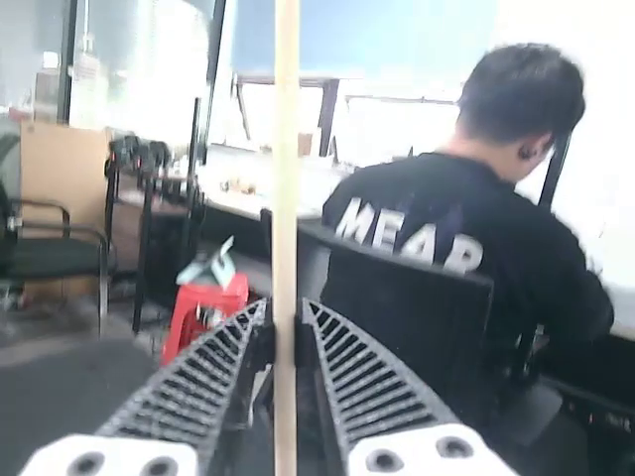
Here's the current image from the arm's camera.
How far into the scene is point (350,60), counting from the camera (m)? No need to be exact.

2.23 m.

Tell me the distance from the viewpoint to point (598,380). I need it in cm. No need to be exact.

128 cm.

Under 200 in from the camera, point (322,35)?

Yes.

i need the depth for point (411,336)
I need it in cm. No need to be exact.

67 cm.

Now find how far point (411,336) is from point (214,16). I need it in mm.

2149 mm.

